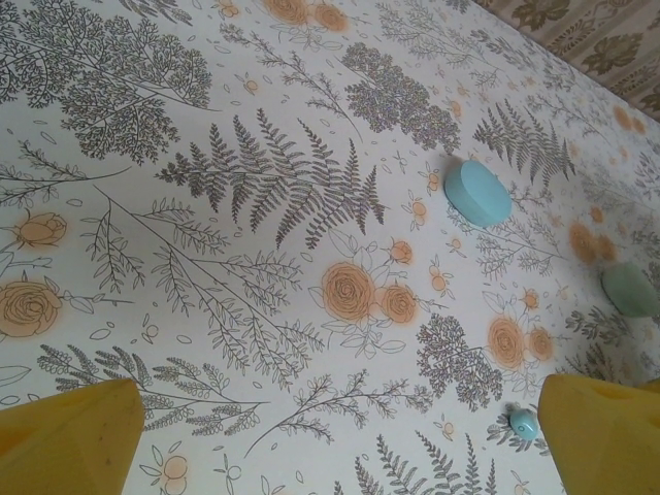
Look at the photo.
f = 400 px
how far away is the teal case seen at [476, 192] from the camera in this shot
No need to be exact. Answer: Somewhere near 32 centimetres.
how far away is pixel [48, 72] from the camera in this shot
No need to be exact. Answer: Somewhere near 22 centimetres.
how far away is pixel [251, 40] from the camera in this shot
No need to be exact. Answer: Somewhere near 30 centimetres.
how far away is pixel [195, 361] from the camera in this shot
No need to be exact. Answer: Somewhere near 21 centimetres.
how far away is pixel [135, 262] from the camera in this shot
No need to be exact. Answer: Somewhere near 22 centimetres.
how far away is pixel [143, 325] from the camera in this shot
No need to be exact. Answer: Somewhere near 21 centimetres.
